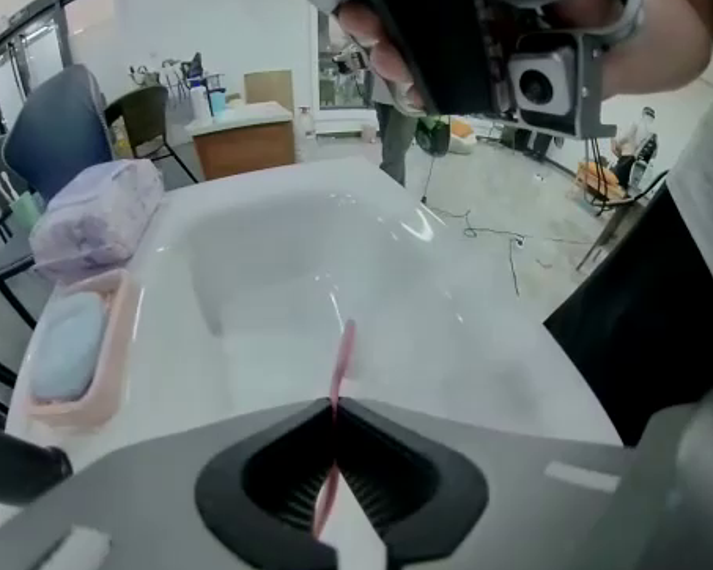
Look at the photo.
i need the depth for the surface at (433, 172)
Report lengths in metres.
2.513

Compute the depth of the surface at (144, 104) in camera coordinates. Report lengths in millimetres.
650

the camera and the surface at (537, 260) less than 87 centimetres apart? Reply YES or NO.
NO.

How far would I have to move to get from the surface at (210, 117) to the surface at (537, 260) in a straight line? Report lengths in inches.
87.9

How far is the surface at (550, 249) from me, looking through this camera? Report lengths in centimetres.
174.1

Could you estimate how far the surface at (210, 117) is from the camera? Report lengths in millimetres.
711

